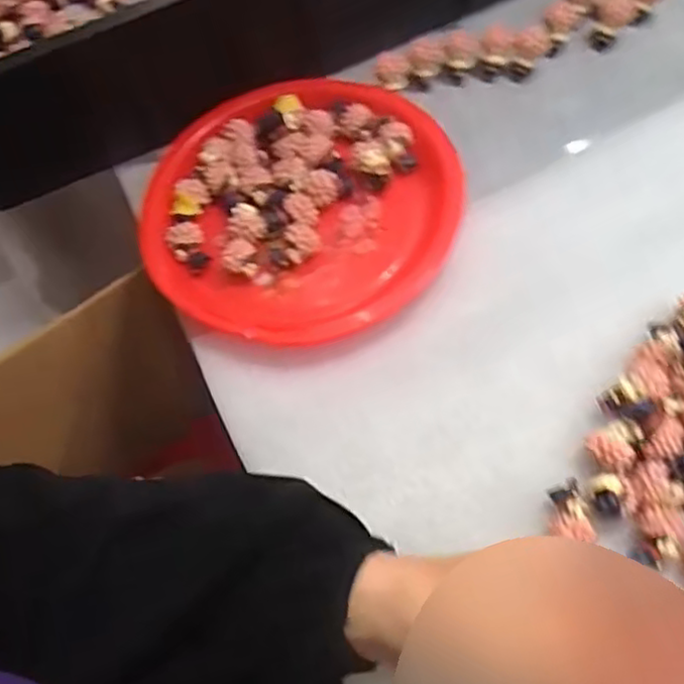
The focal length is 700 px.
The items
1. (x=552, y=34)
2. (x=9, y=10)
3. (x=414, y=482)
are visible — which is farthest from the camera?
(x=9, y=10)

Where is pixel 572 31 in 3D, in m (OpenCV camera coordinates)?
(0.148, -0.200, 0.453)

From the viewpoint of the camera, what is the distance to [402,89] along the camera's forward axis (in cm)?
44.5

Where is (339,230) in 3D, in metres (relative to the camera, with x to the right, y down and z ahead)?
(-0.001, -0.064, 0.404)

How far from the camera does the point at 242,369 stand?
14.88 inches

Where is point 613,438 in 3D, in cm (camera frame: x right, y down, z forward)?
(12.4, 4.4, 32.2)

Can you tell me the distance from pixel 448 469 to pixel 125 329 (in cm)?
23.8

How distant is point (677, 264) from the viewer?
38.3 cm

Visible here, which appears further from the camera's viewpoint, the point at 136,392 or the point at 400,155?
the point at 136,392

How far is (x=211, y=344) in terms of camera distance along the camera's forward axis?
0.38 m

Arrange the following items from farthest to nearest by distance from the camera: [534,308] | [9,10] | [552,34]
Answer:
[9,10], [552,34], [534,308]

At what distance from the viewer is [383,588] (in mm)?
267

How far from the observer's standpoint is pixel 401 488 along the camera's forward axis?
0.34 meters

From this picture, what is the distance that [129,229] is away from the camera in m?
0.62

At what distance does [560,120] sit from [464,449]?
0.23m

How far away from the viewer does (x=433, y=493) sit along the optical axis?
13.19 inches

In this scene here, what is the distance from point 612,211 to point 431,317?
0.12 m

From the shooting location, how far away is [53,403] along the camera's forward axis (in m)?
0.47

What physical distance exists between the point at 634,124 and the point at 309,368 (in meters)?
0.24

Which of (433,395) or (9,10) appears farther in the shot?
(9,10)

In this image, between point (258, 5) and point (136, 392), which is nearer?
point (258, 5)

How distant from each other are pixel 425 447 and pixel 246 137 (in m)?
0.22

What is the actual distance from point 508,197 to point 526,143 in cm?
5.5
